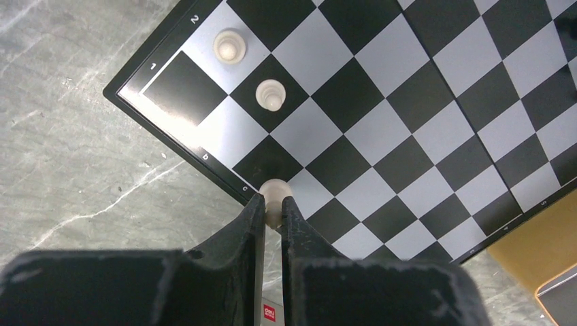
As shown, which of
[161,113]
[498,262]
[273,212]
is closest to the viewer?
[273,212]

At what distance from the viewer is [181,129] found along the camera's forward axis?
163 millimetres

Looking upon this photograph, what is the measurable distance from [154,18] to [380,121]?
0.450 feet

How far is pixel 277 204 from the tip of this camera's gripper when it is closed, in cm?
0.4

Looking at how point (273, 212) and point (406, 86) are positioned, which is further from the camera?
point (406, 86)

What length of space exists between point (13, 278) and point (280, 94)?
135 millimetres

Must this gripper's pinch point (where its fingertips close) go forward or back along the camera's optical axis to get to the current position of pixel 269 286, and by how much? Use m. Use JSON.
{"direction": "back", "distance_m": 0.036}

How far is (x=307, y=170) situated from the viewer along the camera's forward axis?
7.28 inches

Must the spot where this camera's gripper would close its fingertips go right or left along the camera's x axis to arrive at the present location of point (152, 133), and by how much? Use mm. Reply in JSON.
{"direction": "left", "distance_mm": 69}

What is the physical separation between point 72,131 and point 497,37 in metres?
0.25

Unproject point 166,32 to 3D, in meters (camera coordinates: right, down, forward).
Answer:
(-0.059, -0.065, 0.142)

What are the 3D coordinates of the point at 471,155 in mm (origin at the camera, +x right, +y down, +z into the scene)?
(124, -6, 197)

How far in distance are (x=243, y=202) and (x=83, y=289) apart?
0.16 meters

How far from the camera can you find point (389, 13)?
0.15 meters

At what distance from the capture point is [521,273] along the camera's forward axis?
0.765ft

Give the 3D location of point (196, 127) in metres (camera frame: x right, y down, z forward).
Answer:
(-0.050, -0.021, 0.163)

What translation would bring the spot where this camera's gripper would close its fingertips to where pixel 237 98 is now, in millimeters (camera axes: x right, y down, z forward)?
(-21, -53, 10)

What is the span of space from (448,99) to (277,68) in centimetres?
10.5

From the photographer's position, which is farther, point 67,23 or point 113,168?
point 113,168

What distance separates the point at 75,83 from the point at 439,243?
0.883 feet

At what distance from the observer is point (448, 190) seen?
207 millimetres

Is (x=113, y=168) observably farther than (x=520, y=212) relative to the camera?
No

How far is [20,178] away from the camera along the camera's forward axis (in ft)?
0.59

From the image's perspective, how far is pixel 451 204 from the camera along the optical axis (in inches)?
8.42

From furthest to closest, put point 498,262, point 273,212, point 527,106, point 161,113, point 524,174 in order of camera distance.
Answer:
point 498,262 → point 524,174 → point 527,106 → point 161,113 → point 273,212

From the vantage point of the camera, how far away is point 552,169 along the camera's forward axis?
0.21 m

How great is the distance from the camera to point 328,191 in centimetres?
19.4
